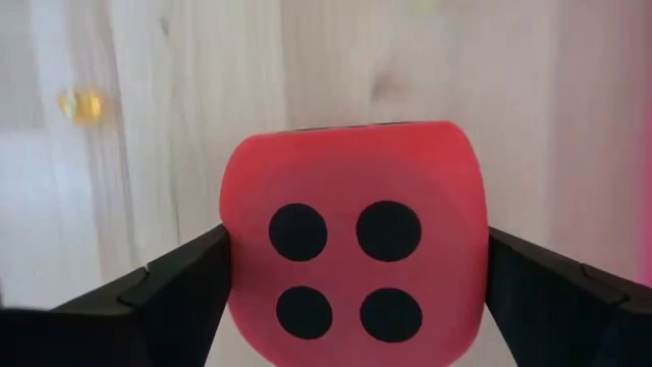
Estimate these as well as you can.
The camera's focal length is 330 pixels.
Estimate the camera's range to the red die seen at (358, 255).
approx. 3.7 inches
please estimate depth for the surface at (235, 114)
approx. 7.2 inches
Is the surface at (442, 332) nearer the camera than the surface at (326, 17), or is it the reverse?
the surface at (442, 332)
How far from the camera would you say the surface at (158, 281) is?
approx. 2.7 inches
From this vantage point, how far off is the surface at (136, 62)?
approx. 7.2 inches
In this picture, how far from the camera is the surface at (74, 104)?
approx. 7.4 inches
depth of the surface at (471, 15)
approx. 6.8 inches
